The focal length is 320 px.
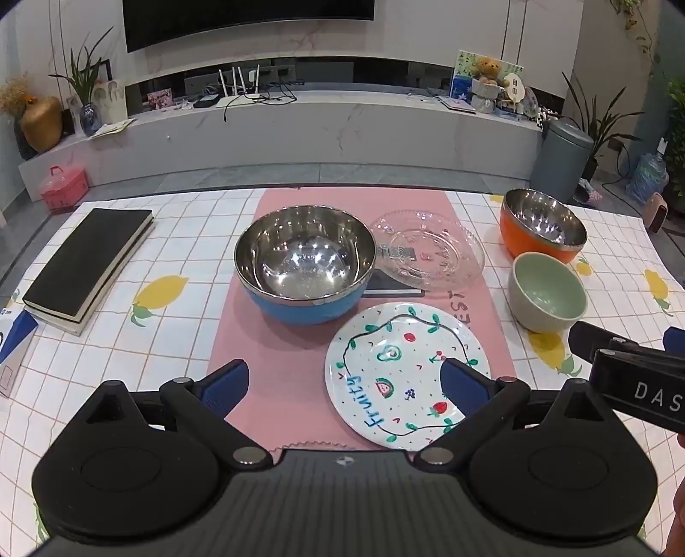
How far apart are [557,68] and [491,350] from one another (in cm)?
191.4

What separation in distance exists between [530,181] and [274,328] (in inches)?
66.16

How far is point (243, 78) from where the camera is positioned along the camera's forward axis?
1269 millimetres

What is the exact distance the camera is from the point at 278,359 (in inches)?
11.29

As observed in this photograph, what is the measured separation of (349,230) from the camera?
31.9 centimetres

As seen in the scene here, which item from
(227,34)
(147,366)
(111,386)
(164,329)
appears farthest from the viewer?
(227,34)

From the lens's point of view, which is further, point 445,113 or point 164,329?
point 445,113

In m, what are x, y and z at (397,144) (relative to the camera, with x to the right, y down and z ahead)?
(0.254, -0.664, 1.385)

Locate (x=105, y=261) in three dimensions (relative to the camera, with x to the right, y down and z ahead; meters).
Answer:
(-0.316, -0.033, 0.336)

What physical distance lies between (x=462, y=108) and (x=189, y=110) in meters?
1.322

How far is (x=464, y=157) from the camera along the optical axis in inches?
55.94

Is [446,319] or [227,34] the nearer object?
[446,319]

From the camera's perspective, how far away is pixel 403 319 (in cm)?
31.5

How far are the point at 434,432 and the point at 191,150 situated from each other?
157.8cm

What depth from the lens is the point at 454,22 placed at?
1.104 meters

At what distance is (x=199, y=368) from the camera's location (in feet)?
0.900

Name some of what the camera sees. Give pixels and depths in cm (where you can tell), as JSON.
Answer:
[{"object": "glass plate", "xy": [428, 248]}, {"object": "pink mat", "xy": [240, 342], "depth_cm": 29.7}, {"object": "blue steel bowl", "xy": [305, 266], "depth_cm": 32.4}, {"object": "painted fruit plate", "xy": [407, 372], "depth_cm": 27.5}]

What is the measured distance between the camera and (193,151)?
1.344 metres
